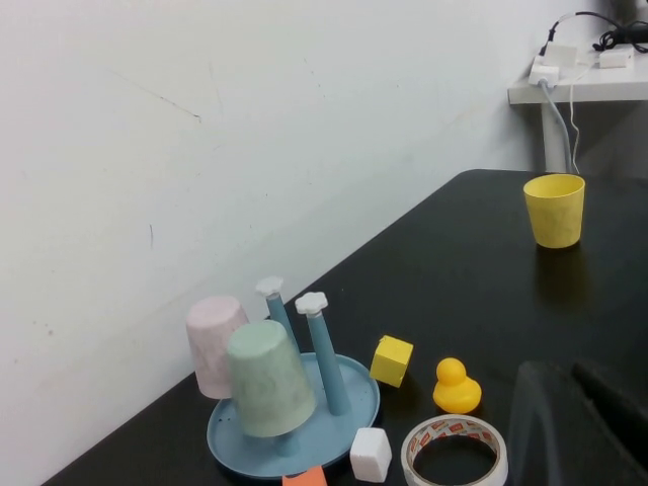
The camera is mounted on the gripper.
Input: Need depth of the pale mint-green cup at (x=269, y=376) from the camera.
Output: Maybe 530mm.
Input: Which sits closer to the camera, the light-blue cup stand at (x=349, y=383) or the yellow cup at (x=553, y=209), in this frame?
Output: The light-blue cup stand is in front.
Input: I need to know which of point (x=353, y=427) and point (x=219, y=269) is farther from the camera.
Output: Point (x=219, y=269) is further.
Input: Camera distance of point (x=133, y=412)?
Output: Maybe 746mm.
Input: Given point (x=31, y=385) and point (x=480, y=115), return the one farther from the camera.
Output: Point (x=480, y=115), I'd say.
